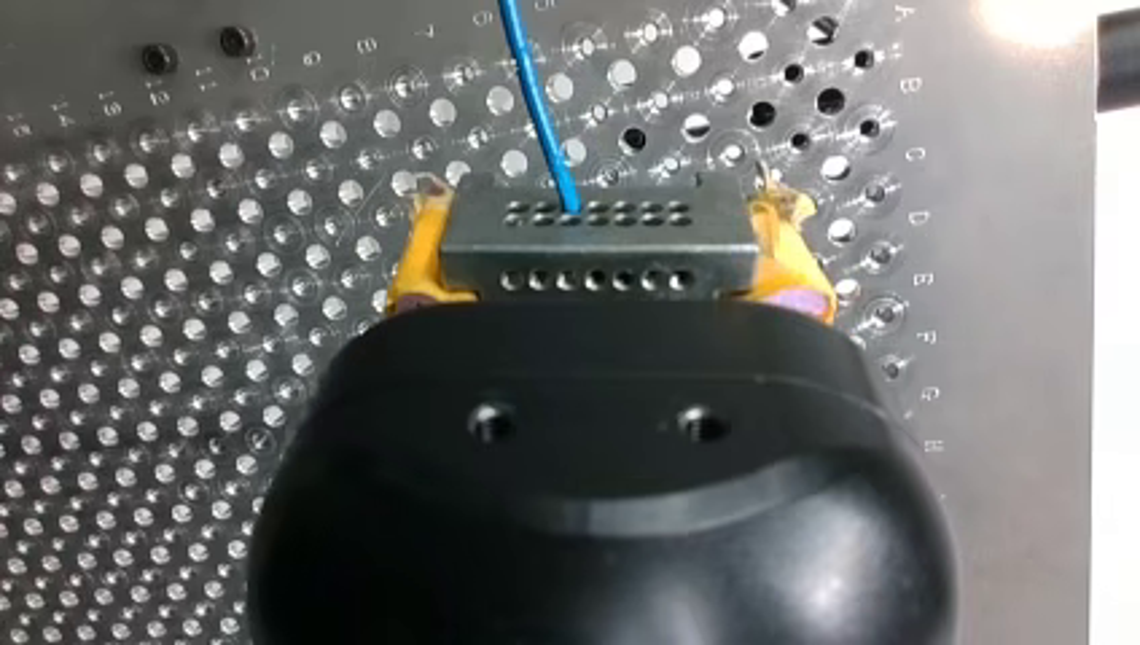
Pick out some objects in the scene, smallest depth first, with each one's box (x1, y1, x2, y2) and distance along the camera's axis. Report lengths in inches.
1. black cylindrical object: [250, 304, 954, 645], 2.9 in
2. black cylindrical object: [1097, 8, 1140, 110], 9.8 in
3. black cylindrical object: [218, 27, 255, 59], 10.7 in
4. black cylindrical object: [140, 43, 180, 75], 10.9 in

